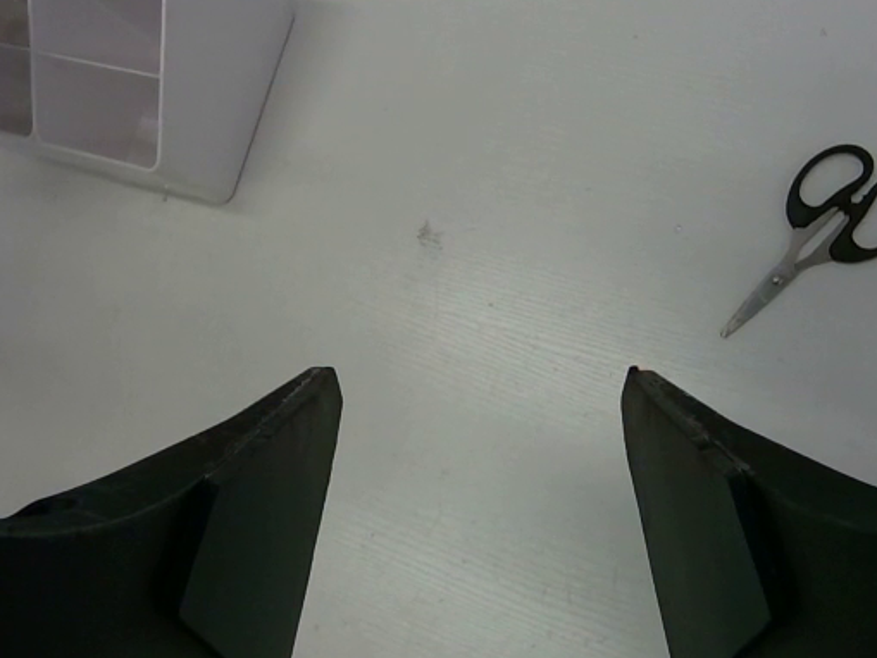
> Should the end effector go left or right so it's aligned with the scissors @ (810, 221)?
right
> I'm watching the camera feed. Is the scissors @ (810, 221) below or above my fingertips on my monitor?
above
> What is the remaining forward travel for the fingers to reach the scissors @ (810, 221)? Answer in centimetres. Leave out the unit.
17.0
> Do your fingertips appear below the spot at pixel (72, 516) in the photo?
no
